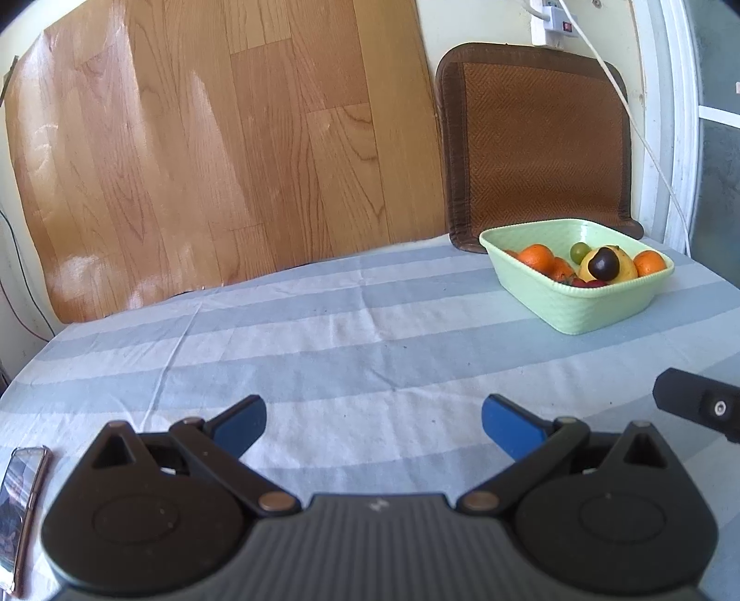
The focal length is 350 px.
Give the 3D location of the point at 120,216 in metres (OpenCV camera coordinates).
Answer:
(-0.423, -0.167, 0.430)

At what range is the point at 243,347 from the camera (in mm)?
323

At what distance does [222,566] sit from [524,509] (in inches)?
2.18

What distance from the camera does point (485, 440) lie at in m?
0.20

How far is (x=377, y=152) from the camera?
1.467 ft

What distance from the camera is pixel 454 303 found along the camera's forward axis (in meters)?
0.34

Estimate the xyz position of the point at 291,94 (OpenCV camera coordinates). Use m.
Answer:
(-0.120, -0.307, 0.389)

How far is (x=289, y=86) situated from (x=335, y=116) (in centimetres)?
8.0

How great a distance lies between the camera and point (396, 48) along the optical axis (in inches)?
14.40

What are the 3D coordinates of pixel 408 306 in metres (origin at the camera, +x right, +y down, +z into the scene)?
(0.030, -0.012, 0.348)

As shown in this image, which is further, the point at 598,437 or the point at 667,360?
the point at 667,360

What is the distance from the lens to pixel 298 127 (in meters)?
0.42

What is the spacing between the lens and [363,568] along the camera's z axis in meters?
0.04

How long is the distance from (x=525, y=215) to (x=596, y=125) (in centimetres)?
22.0

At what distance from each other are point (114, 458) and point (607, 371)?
0.30 meters

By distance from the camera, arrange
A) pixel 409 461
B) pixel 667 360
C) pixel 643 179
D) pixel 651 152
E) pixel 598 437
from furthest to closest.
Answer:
1. pixel 643 179
2. pixel 651 152
3. pixel 667 360
4. pixel 409 461
5. pixel 598 437

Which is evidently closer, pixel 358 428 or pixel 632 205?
pixel 358 428

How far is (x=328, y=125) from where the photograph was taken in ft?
1.38

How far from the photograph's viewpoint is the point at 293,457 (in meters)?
0.21

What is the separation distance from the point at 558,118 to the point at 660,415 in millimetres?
462

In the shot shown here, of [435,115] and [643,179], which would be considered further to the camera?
[643,179]

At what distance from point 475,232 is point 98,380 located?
1.846ft

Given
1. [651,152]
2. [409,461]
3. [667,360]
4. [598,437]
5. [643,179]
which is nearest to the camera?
[598,437]
